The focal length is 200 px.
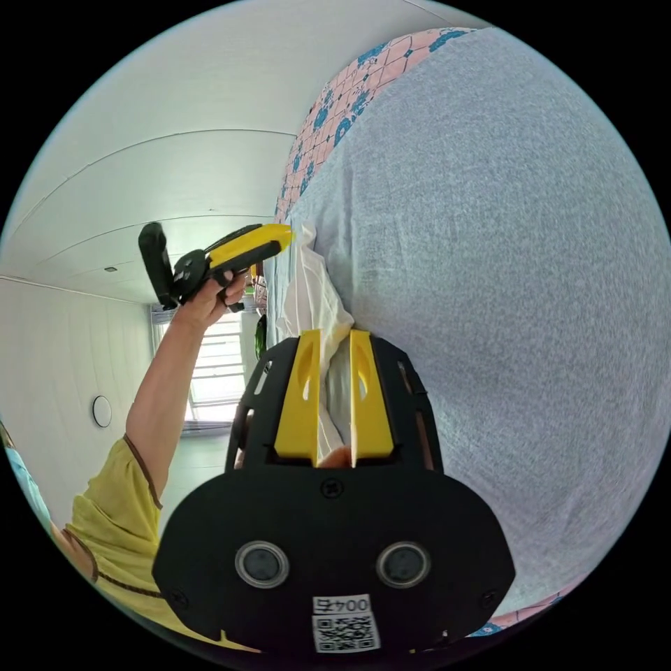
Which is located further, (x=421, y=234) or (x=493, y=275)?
(x=421, y=234)

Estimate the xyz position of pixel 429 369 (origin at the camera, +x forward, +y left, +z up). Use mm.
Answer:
(123, -65, -18)

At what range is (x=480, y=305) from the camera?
8.5 cm

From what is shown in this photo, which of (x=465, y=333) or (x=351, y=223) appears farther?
(x=351, y=223)

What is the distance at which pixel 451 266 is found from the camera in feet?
0.323

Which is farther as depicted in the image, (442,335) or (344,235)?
(344,235)

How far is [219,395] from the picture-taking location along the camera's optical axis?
9.057 ft

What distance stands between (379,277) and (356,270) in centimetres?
4.2

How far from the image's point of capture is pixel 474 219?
7.7 cm

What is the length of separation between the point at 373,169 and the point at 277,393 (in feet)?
0.682

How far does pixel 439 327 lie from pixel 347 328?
109 mm

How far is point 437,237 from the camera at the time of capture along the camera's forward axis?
0.340 feet

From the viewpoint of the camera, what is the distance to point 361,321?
0.198 m

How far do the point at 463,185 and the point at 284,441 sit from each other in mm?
155

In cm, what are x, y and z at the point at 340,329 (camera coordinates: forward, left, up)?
(21.0, -0.7, 1.3)

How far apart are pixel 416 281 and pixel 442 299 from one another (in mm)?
26

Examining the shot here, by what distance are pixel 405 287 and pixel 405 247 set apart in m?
0.031

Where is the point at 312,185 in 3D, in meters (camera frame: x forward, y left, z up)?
(0.293, 0.037, 0.287)

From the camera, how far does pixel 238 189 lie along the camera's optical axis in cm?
80.8

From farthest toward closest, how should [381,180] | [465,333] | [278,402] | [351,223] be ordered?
[351,223] > [381,180] > [465,333] > [278,402]

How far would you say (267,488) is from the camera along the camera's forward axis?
0.044 m

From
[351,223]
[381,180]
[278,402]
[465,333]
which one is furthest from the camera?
[351,223]

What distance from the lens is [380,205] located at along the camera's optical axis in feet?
0.481
